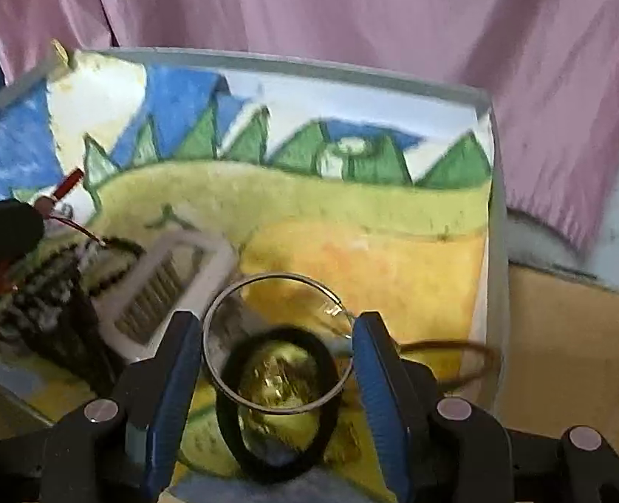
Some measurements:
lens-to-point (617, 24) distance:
46.8 centimetres
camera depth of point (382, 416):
9.0 centimetres
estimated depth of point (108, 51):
31.5 centimetres
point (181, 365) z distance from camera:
9.7 centimetres
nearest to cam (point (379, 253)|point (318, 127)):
point (379, 253)
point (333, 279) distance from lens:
20.5 centimetres
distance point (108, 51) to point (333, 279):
26.7 centimetres
